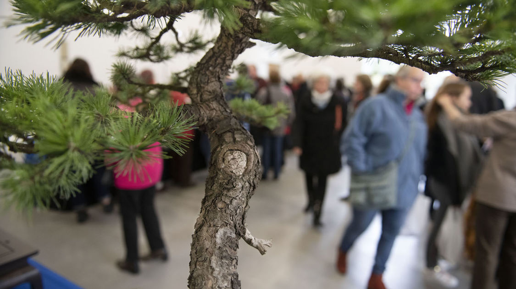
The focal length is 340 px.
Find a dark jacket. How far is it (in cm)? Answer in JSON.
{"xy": [451, 162], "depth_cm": 283.2}
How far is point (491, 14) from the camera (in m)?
0.953
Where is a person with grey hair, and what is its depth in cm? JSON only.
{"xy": [319, 138], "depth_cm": 370.9}
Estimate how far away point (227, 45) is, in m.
1.436
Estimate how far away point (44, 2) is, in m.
1.076
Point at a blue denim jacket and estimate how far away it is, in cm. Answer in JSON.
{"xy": [387, 141], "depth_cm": 259.1}
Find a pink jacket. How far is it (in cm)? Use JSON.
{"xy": [147, 168], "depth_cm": 275.6}
